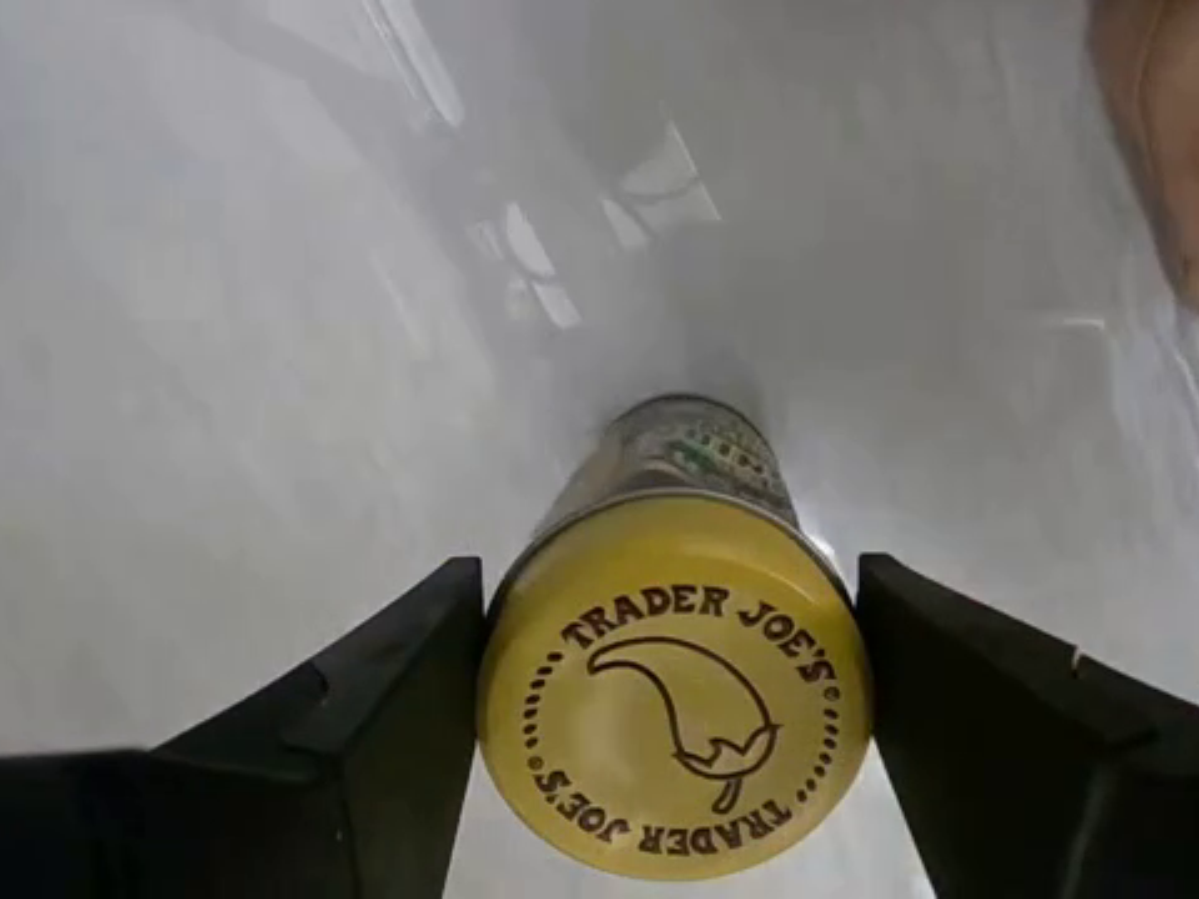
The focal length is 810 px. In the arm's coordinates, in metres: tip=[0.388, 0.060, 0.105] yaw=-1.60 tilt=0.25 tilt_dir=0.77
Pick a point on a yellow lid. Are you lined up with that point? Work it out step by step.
Yellow lid: pixel (675, 712)
Going straight down, the gripper lands at: (681, 589)
Gap right in the picture ≈ 0.001 m
Gap up in the picture ≈ -0.010 m
Picture right, in the arm's axes = (cos(yaw), sin(yaw)) = (cos(-1.60), sin(-1.60)) = (-0.029, -1.000)
Picture up, in the arm's axes = (-sin(yaw), cos(yaw)) = (1.000, -0.029)
Move = gap right * picture right + gap up * picture up = 0.001 * (-0.029, -1.000) + (-0.010) * (1.000, -0.029) = (-0.010, -0.001) m
Target = tip + move = (0.388, 0.060) + (-0.010, -0.001) = (0.378, 0.059) m
Length of the move = sqrt((-0.010)^2 + (-0.001)^2) = 0.010 m
Lined up (within 0.02 m)? 0.010 < 0.02, so yes
